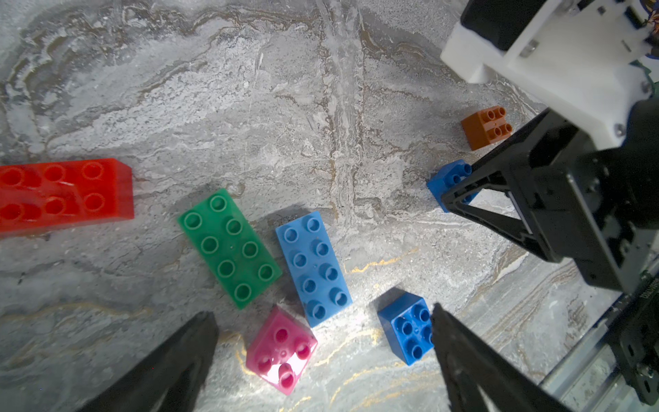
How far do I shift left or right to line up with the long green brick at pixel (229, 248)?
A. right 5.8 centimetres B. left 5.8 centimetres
B. left 5.8 centimetres
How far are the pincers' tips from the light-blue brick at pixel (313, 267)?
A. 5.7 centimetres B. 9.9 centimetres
A. 5.7 centimetres
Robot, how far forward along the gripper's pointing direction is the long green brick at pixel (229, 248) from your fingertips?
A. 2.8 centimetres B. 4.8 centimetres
B. 4.8 centimetres
